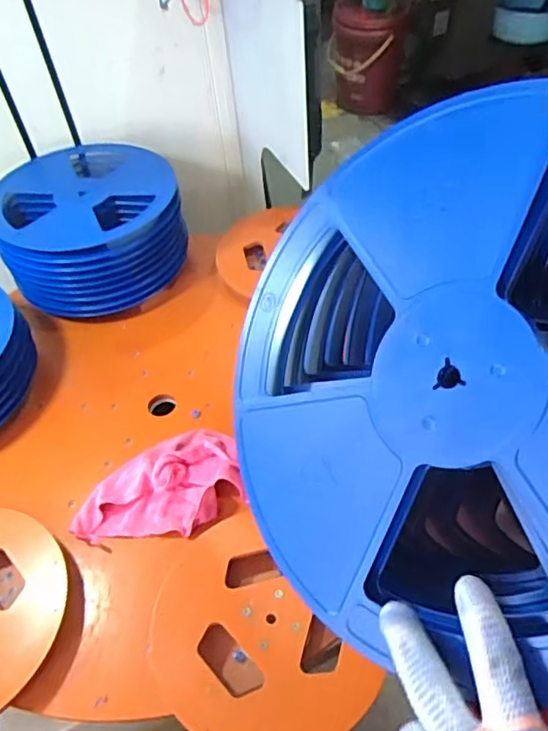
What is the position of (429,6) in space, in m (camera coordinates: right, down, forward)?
(0.607, -1.395, 2.304)

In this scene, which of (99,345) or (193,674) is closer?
(193,674)

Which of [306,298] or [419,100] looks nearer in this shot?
[306,298]

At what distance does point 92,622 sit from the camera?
28.75 inches

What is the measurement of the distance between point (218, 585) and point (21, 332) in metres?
0.509

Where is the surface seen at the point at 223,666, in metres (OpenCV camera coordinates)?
(-0.058, 0.347, 0.675)

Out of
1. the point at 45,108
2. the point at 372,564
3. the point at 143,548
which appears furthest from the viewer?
the point at 45,108

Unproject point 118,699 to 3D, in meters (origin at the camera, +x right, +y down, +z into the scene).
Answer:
(-0.181, 0.388, 0.681)

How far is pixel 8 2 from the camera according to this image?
3.310 ft

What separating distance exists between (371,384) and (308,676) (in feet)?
1.422

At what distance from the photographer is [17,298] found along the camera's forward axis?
1.156 meters

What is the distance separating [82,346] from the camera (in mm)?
1030

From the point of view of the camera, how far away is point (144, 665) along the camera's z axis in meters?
0.707

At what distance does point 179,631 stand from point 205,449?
246 millimetres

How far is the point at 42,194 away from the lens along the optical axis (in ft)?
3.500

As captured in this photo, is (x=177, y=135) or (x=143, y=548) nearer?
(x=143, y=548)

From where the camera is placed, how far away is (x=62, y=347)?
3.393 feet

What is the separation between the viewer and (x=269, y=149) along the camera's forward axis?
1199 millimetres

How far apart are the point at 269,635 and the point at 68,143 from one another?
0.991 m

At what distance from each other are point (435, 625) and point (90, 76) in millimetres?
1196

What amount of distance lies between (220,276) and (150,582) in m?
0.571

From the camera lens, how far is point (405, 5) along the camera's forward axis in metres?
2.392

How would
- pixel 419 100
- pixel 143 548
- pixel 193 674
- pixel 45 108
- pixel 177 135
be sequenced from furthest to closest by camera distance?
pixel 419 100 > pixel 177 135 > pixel 45 108 > pixel 143 548 > pixel 193 674
